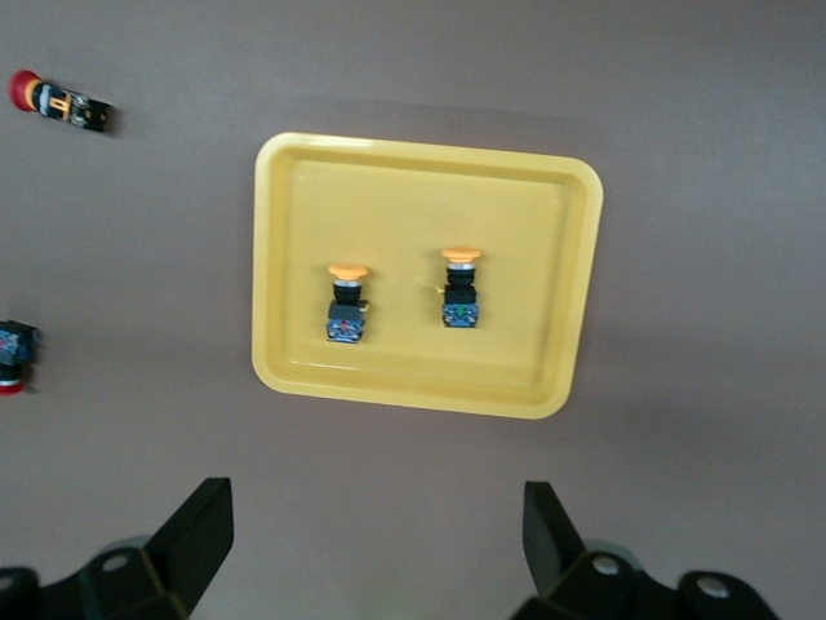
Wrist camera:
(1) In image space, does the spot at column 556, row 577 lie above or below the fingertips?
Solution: below
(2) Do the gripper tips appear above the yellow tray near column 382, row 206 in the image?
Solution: no
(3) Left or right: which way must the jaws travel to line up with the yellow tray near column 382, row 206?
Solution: left
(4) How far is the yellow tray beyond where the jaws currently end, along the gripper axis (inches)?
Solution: 14.3
